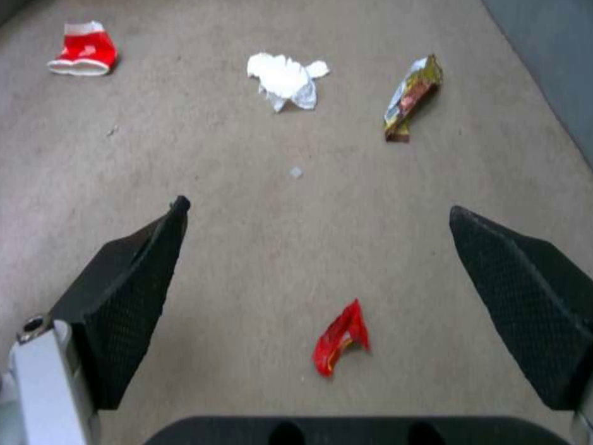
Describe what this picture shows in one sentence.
A gripper with two black fingers is held over a greyish-beige surface scattered with crumpled wrappers and a white crumpled piece of litter.
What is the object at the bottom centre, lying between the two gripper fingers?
It is a crumpled, shiny red wrapper.
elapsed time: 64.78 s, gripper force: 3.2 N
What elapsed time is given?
64.78 s
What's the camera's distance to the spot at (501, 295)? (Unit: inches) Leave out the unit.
3.7
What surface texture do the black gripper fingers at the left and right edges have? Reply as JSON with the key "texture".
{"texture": "fine mesh-like grid"}
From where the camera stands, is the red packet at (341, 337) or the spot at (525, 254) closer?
spot at (525, 254)
